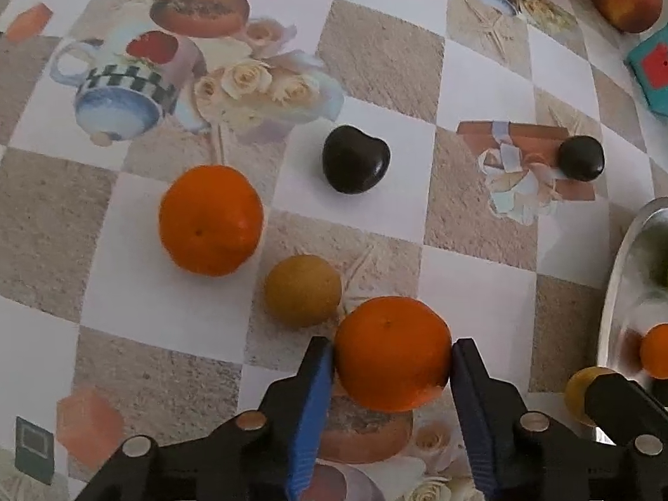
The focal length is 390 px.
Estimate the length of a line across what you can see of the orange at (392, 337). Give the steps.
True span: about 3.9 cm
Edge pixels: (392, 296), (392, 413)
Apparent span = 413 - 296 = 117 px
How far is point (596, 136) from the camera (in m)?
0.24
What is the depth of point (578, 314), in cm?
19.8
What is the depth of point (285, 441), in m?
0.07
